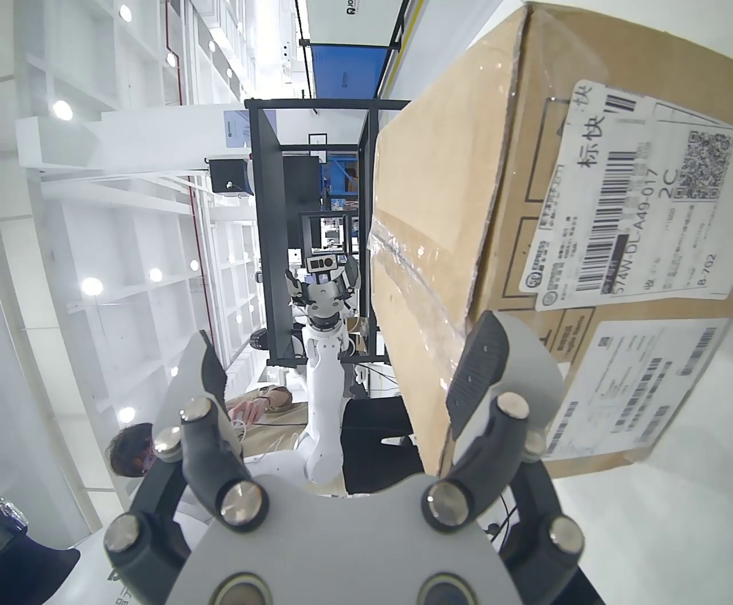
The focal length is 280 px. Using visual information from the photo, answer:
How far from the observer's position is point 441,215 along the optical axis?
15.1 centimetres

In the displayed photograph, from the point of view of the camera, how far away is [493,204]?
10.4 cm

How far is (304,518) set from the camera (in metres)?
0.052

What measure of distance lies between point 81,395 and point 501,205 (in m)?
4.611

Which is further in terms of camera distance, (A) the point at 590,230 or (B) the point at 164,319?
(B) the point at 164,319

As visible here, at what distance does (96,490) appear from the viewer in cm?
305.2

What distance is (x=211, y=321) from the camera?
18.073 ft

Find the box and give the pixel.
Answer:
(452, 172)

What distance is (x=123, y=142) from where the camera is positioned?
3.083 meters

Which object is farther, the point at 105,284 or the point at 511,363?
the point at 105,284

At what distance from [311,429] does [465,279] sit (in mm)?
602

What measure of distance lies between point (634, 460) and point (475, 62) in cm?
26.3

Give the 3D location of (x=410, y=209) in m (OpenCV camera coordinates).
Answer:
(0.037, -0.065, 0.206)

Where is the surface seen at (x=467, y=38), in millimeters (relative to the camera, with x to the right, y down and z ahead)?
(657, -1605, 1584)

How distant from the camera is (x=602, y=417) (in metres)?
0.153

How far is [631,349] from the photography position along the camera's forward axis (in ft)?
0.432

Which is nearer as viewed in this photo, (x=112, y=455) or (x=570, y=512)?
(x=570, y=512)

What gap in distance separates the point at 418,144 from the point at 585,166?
0.115m
